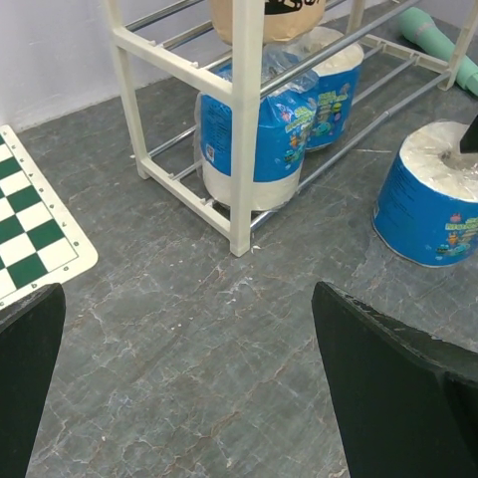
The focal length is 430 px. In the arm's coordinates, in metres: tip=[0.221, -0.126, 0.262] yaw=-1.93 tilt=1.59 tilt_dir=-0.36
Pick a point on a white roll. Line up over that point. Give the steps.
White roll: pixel (476, 178)
Going straight down, the gripper lands at: (218, 470)
Error right in the image ≈ 0.245 m
Error up in the image ≈ 0.205 m
Image right, in the arm's axes = (cos(yaw), sin(yaw)) = (cos(-1.93), sin(-1.93)) = (-0.352, -0.936)
Image up, in the arm's axes = (-sin(yaw), cos(yaw)) = (0.936, -0.352)
Move = error right * image right + error up * image up = 0.245 * (-0.352, -0.936) + 0.205 * (0.936, -0.352) = (0.106, -0.301) m
New position = tip + move = (0.221, -0.126) + (0.106, -0.301) = (0.327, -0.427) m
Length of the move = sqrt(0.106^2 + (-0.301)^2) = 0.319 m
Lined up before moving (within 0.02 m)? 0.319 >= 0.02, so no
